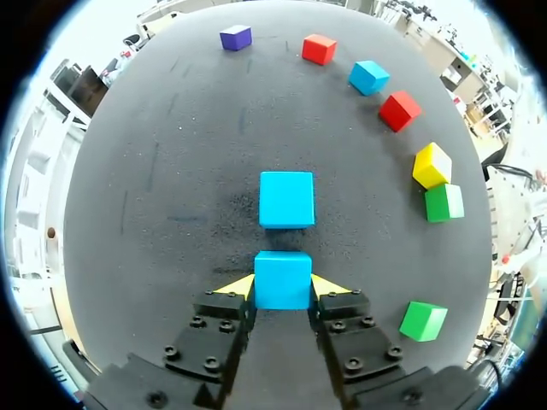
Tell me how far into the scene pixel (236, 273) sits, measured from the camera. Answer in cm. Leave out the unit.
11.7
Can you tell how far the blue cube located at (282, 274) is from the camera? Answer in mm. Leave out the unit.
89
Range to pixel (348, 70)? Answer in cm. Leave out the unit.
16.3
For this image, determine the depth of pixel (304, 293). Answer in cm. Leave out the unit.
8.9
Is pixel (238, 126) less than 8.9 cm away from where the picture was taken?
no
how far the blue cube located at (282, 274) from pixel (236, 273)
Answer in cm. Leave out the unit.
4.4
